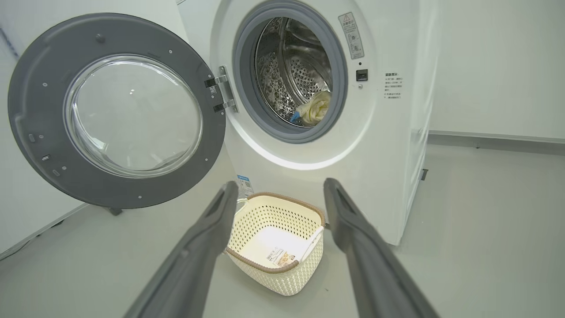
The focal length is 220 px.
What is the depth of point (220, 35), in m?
0.581
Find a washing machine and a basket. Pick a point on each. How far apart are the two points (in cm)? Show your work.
Washing machine: pixel (153, 81), depth ≈ 50.9 cm
Basket: pixel (275, 245), depth ≈ 69.3 cm
Gap in the image plane ≈ 53.9 cm
Depth gap = 69.3 − 50.9 = 18.4 cm
Distance = √(gap in the image plane² + depth gap²) = √(53.9² + 18.4²) = 57.0 cm
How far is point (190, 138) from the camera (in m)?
0.608
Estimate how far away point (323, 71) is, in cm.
82.9
